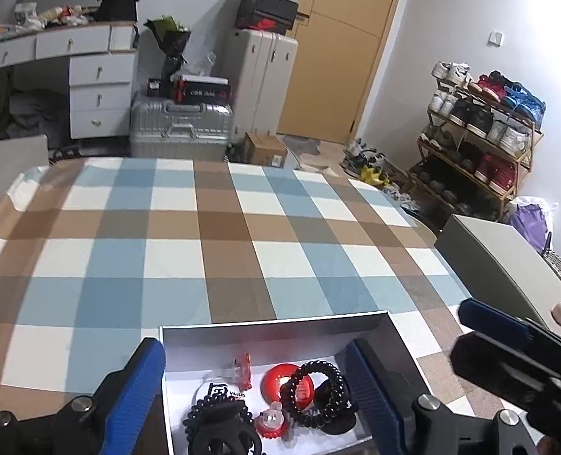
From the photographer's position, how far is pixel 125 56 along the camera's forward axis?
117.7 cm

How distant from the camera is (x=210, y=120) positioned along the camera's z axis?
1.316 m

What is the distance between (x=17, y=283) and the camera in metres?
0.216

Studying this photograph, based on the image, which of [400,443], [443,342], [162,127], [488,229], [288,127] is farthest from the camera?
[288,127]

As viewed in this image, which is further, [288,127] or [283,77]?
[288,127]

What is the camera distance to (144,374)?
8.4 centimetres

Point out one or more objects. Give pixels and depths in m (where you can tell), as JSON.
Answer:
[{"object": "beaded bracelet", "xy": [316, 392]}, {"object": "white box", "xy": [284, 329], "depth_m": 0.206}]

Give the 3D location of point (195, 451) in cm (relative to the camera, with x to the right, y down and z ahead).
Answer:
(-4.5, 12.2, 12.8)

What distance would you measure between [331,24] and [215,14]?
32.36 inches

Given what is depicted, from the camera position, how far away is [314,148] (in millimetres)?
2213

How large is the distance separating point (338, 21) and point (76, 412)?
2432mm

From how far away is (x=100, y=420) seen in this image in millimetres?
56

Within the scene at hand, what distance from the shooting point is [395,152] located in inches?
85.10

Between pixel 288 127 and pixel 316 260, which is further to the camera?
pixel 288 127

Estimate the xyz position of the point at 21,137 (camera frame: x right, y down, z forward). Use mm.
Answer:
(-1404, -571, 1169)

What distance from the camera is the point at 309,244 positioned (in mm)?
397

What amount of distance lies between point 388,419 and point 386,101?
2.539 meters

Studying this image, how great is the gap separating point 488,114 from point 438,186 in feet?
1.688
